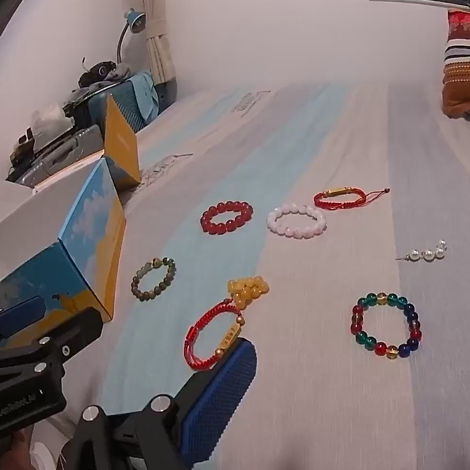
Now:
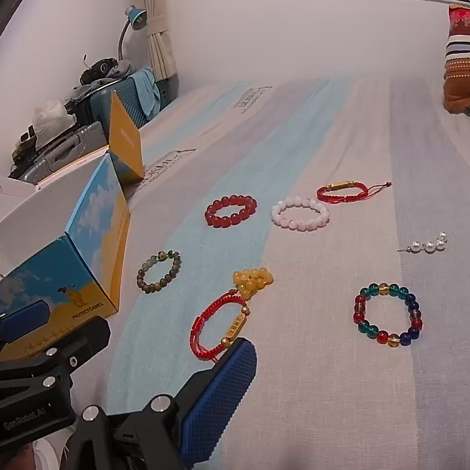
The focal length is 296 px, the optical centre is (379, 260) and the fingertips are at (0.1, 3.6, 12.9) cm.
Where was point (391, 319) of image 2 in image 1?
[389, 330]
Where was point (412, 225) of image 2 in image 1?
[411, 234]
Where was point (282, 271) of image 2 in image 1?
[278, 280]
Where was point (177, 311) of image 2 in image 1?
[171, 321]
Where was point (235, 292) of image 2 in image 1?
[229, 301]
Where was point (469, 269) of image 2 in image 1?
[468, 282]
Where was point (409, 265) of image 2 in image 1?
[407, 276]
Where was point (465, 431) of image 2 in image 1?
[465, 450]
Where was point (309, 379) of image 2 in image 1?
[304, 398]
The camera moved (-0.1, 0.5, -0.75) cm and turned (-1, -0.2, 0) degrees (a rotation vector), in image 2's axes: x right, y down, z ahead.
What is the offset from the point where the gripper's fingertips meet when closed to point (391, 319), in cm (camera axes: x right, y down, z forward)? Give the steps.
Same point in image 1: (389, 330)
Lens distortion: small
Corrected for the turn = (389, 330) rotated by (1, 0.2, 0) degrees = (390, 325)
Parallax in y = 325 - 319 = 6 px, too small to triangulate
Estimated depth ≈ 25.4 cm
Right of the camera = (x - centre x) × depth / focal length = (391 - 379) × 25.4 / 296 = 1.0 cm
Down from the camera = (y - centre y) × depth / focal length = (319 - 260) × 25.4 / 296 = 5.1 cm
Offset = (right, down, depth) - fingertips = (1.0, 5.1, 25.4) - (0.1, 3.6, 12.9) = (0.9, 1.5, 12.5) cm
Between the fingers? no
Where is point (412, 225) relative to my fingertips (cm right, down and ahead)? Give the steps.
Same point in image 1: (411, 234)
Lens distortion: small
Corrected for the turn = (411, 234) rotated by (1, 0.2, 0) degrees = (412, 229)
Parallax in y = 229 - 225 = 4 px, too small to triangulate
Estimated depth ≈ 35.2 cm
Right of the camera = (x - centre x) × depth / focal length = (412 - 379) × 35.2 / 296 = 3.9 cm
Down from the camera = (y - centre y) × depth / focal length = (225 - 260) × 35.2 / 296 = -4.2 cm
Offset = (right, down, depth) - fingertips = (3.9, -4.2, 35.2) - (0.1, 3.6, 12.9) = (3.8, -7.8, 22.3) cm
Between the fingers? no
